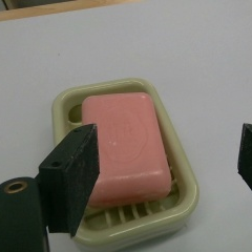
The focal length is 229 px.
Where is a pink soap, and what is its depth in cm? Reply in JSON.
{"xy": [126, 146], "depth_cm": 14.5}
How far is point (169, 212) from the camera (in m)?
0.14
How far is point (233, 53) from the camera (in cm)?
27.7
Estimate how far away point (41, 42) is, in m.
0.27
